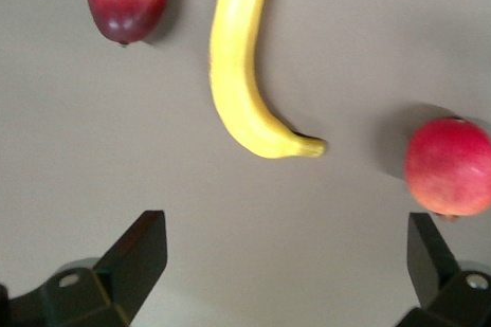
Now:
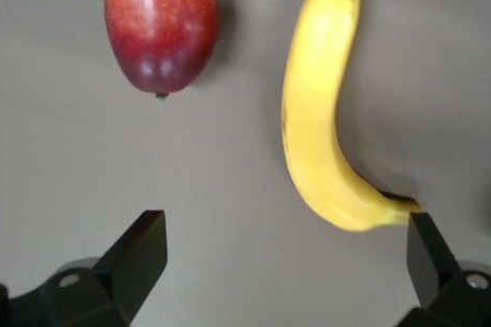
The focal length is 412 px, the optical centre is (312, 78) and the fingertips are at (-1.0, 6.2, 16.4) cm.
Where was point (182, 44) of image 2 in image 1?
[138, 3]
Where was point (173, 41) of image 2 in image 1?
out of view
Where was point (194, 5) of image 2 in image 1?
out of view
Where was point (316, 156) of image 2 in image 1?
[235, 94]
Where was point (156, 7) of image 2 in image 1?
out of view
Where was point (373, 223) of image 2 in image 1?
[284, 154]
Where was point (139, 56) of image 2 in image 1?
[106, 9]
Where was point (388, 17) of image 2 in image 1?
out of view
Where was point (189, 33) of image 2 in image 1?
out of view
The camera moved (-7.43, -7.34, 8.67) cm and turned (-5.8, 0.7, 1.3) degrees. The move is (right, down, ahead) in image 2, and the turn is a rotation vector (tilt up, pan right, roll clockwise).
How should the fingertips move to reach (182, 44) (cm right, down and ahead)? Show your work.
Same point in image 1: (138, 3)
Lens distortion: small
Corrected for the turn = (138, 3) rotated by (5.8, -0.7, -1.3) degrees = (126, -37)
Shift in y = -37 - 44 = -81 px
Pixels from centre = -37 - 78 = -115 px
Depth = (focal length × move down - pixels from centre × move ahead) / shift = (412 × (-7.34) - (-115) × 8.67) / (-81) = (-3024.08 - (-997.05)) / (-81) = -2027.03 / (-81) = 25.0 cm
Right of the camera = (x - centre x) × depth / focal length = (182 - 312) × 25.0 / 412 = -7.9 cm
Down from the camera = (y - centre y) × depth / focal length = (44 - 78) × 25.0 / 412 = -2.1 cm
From the fingertips = (right, down, depth) - fingertips = (-7.9, -2.1, 25.0) - (-1.0, 6.2, 16.4) = (-6.9, -8.3, 8.6) cm
Is that point where the fingertips would close? no
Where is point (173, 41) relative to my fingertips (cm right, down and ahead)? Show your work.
Same point in image 1: out of view, so can't triangulate
Depth by eye ≈ 23.9 cm
Right of the camera = (x - centre x) × depth / focal length = (173 - 312) × 23.9 / 412 = -8.1 cm
Down from the camera = (y - centre y) × depth / focal length = (41 - 78) × 23.9 / 412 = -2.1 cm
From the fingertips = (right, down, depth) - fingertips = (-8.1, -2.1, 23.9) - (-1.0, 6.2, 16.4) = (-7.1, -8.3, 7.5) cm
Is that point where the fingertips would close? no
